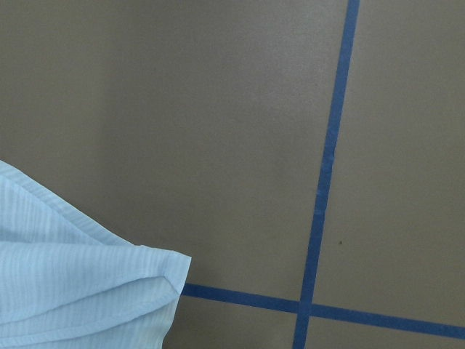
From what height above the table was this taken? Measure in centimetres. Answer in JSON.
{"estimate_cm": 27.7}
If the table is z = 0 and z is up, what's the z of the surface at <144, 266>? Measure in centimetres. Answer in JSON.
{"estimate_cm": 2.0}
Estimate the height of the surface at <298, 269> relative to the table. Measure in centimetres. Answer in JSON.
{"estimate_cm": 0.0}
